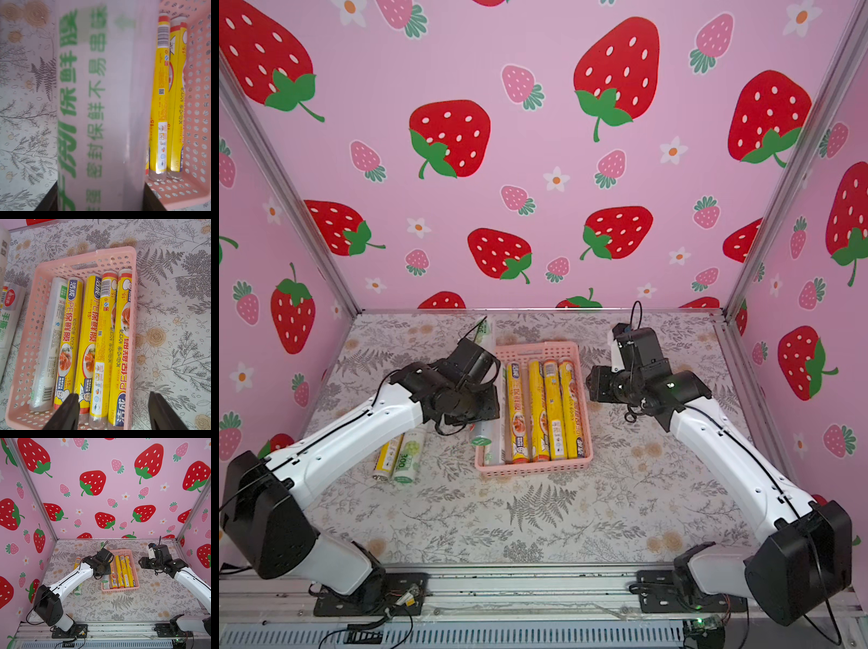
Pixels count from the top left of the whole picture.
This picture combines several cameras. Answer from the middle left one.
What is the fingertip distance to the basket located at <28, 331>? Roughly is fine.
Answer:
31 cm
